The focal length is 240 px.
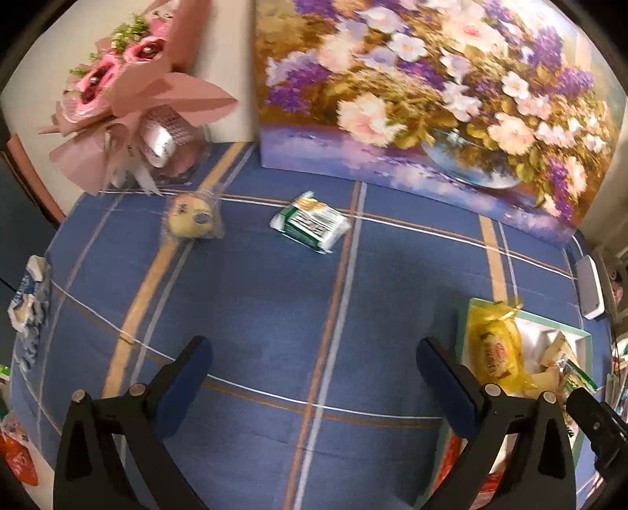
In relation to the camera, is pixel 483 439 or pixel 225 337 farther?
pixel 225 337

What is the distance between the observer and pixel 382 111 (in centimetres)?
24.6

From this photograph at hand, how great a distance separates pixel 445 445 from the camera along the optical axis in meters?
0.151

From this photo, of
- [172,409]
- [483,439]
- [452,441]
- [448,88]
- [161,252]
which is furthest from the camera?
[161,252]

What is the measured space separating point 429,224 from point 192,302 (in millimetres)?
312

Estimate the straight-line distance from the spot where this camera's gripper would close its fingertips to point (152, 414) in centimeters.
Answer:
9.3

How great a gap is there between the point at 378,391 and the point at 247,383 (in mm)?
123

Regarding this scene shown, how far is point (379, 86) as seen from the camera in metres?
0.222

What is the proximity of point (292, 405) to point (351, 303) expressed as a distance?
0.117m

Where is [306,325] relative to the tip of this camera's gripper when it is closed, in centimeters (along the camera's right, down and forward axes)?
(-0.6, 2.1, 10.2)

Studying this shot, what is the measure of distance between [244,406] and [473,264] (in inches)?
12.39

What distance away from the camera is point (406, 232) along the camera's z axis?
0.289 metres

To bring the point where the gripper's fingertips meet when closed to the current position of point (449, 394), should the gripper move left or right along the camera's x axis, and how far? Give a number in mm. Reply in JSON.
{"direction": "right", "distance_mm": 53}

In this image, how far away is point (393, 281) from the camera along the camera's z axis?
0.837 ft

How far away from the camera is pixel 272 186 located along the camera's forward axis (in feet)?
1.089

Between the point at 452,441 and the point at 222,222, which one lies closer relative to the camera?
the point at 452,441

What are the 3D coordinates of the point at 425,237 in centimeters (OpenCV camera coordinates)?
(14.5, -4.1, 28.5)

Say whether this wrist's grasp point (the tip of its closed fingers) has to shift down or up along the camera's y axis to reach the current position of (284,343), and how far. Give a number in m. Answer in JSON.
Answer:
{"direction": "down", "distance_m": 0.037}

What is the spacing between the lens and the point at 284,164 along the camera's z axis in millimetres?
341

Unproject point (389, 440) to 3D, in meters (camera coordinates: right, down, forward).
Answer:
(0.071, 0.159, 0.173)

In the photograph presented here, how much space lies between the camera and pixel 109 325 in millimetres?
222

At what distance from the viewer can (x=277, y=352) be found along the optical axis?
0.219 metres

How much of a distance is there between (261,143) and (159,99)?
176 millimetres

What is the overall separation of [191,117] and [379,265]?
0.872 feet

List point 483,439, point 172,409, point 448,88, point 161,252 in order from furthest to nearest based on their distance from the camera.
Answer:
point 161,252 → point 448,88 → point 172,409 → point 483,439

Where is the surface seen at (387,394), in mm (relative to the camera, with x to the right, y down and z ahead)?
(70, 118, 196)
